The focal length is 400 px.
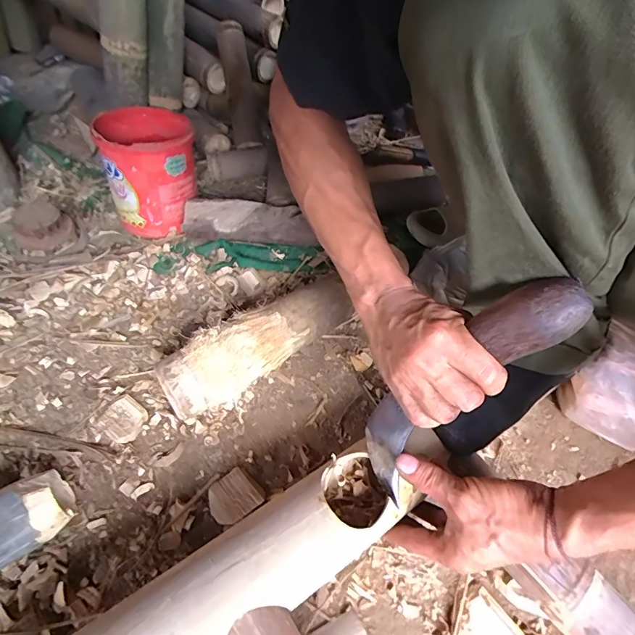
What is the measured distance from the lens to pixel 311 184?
379 mm

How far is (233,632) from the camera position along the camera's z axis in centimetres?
27.7

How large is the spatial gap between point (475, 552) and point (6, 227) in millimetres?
758

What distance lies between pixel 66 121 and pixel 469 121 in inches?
40.26

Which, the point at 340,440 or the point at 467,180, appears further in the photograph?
the point at 340,440

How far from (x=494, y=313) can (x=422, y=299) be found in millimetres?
64

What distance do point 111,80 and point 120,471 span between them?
66.5 centimetres

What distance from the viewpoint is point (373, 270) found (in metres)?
0.358

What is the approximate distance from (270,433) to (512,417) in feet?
0.842

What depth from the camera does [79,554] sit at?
37.1cm

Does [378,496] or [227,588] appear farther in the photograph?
[378,496]

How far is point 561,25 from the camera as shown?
14.2cm

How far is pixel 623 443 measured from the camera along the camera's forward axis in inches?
18.19

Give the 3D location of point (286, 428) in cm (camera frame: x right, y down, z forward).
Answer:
(-3.6, 12.9, 46.9)

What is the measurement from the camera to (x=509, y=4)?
0.467 feet

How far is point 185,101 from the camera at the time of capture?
0.842 meters

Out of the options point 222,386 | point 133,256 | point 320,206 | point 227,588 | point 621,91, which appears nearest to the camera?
point 621,91

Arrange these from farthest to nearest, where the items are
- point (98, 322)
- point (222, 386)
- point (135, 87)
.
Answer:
point (135, 87) > point (98, 322) > point (222, 386)

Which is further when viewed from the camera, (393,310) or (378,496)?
(378,496)

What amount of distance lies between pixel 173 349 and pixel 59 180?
17.89 inches

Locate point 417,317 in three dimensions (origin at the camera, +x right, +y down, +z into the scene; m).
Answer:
(0.080, 0.000, 0.320)

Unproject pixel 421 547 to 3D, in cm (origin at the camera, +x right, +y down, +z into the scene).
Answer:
(8.6, 19.0, 33.3)

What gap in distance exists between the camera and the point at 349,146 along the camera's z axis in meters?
0.388
